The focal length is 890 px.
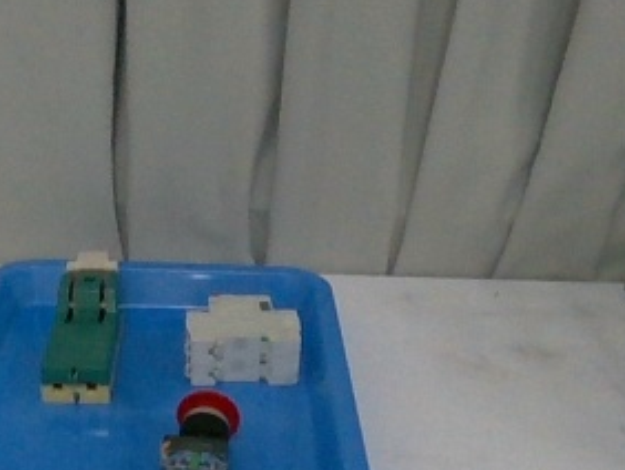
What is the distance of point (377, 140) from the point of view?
696mm

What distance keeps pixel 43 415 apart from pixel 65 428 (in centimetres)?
2.3

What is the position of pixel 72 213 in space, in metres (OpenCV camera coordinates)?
(-0.192, -0.017, 0.702)

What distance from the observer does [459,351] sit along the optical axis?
66.5 cm

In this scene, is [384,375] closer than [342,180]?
Yes

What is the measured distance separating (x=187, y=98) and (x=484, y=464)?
0.34 m

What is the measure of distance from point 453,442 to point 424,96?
27.2 centimetres

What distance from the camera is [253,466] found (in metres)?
0.51

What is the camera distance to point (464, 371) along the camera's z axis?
0.64m

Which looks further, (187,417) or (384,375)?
(384,375)

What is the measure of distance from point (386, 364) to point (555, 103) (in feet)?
0.76

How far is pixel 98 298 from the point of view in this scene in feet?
2.03

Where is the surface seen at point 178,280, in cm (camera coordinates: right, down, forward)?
(-10.6, 3.6, 69.3)

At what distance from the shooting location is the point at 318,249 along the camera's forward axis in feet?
2.43

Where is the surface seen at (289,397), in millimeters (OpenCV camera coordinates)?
(-16, 109, 584)

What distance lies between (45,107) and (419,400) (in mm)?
345

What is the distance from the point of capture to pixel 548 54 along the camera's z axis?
0.69 meters

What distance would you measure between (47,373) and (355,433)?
0.20 m

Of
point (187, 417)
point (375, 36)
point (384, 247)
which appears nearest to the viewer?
point (187, 417)

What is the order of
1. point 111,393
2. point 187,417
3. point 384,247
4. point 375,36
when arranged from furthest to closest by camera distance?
point 384,247, point 375,36, point 111,393, point 187,417

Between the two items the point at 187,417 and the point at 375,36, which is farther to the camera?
the point at 375,36

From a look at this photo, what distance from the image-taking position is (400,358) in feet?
2.13

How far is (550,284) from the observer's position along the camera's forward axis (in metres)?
0.79
